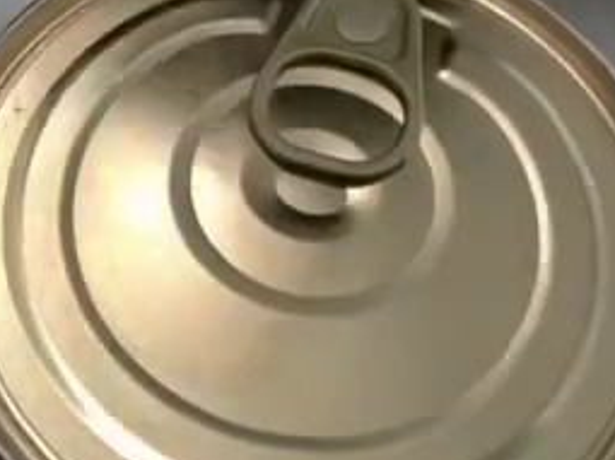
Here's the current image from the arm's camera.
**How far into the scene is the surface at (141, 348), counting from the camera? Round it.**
The surface at (141, 348) sits about 3 inches away.

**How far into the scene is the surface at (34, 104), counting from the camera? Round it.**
The surface at (34, 104) sits about 4 inches away.

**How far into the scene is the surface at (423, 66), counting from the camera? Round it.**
The surface at (423, 66) sits about 4 inches away.

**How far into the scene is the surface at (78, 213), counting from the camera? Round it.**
The surface at (78, 213) sits about 3 inches away.

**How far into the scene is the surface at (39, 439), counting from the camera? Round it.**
The surface at (39, 439) sits about 3 inches away.

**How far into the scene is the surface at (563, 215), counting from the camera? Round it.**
The surface at (563, 215) sits about 4 inches away.

